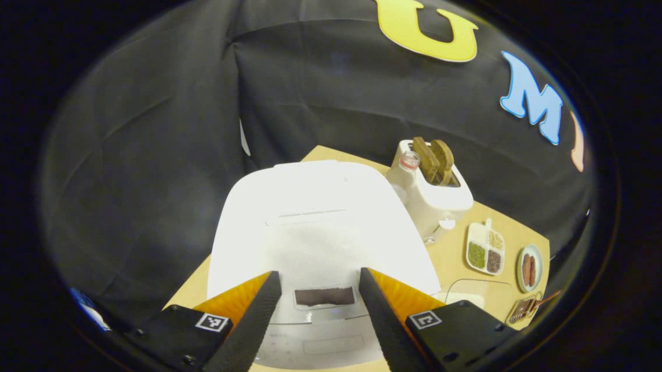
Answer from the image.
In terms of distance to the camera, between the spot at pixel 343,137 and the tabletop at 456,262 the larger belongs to the spot at pixel 343,137.
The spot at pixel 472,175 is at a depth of 45.5 cm.
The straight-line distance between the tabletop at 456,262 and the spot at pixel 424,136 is 36.1 cm.
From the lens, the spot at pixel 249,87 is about 47.3 cm away.
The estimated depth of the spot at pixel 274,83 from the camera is 45.1 cm.
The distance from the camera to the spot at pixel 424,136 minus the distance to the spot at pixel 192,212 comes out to -12.0 cm.
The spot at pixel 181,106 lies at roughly 37.9 cm from the camera.
